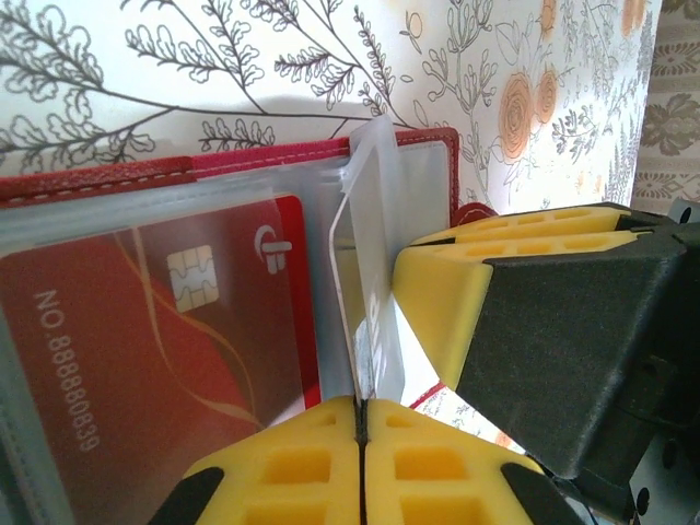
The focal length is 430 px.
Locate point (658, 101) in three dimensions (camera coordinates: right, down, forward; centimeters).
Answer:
(35.2, -18.7, 48.6)

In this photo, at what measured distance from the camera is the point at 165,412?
7.6 cm

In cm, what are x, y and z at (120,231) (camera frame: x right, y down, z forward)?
(-3.6, -0.5, 6.5)

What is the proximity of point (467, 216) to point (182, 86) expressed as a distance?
110 millimetres

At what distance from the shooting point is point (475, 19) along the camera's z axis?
0.15 meters

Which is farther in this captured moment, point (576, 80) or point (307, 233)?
point (576, 80)

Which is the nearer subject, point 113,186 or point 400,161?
point 113,186

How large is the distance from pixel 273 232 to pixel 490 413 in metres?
0.07

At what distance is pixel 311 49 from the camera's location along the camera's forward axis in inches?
3.94

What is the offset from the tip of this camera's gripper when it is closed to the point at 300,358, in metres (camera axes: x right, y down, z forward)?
(-0.014, -0.012, 0.006)

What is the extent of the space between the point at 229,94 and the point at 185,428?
0.216 ft

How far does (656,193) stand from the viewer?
20.43 inches

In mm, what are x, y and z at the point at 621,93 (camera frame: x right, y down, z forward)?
(223, -141, 351)

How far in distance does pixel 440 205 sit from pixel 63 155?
4.42 inches

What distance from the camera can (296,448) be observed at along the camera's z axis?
71 mm

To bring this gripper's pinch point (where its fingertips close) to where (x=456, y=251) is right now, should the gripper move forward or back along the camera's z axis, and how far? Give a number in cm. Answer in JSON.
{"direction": "forward", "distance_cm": 2.0}

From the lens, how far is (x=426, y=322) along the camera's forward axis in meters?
0.12

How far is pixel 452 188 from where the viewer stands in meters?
0.15

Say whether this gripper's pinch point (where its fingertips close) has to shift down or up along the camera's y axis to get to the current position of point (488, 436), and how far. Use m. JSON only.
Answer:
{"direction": "down", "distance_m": 0.067}

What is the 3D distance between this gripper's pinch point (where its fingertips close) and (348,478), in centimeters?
3.3

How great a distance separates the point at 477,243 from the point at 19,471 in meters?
0.11

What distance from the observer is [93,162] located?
0.07m

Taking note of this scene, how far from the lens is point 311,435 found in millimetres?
74

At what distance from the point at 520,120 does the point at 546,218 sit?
9.1cm

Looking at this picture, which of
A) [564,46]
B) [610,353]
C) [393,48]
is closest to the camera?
[610,353]

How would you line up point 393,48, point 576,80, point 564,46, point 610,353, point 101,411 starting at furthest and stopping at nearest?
1. point 576,80
2. point 564,46
3. point 393,48
4. point 610,353
5. point 101,411

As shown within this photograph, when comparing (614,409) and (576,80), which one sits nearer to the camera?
(614,409)
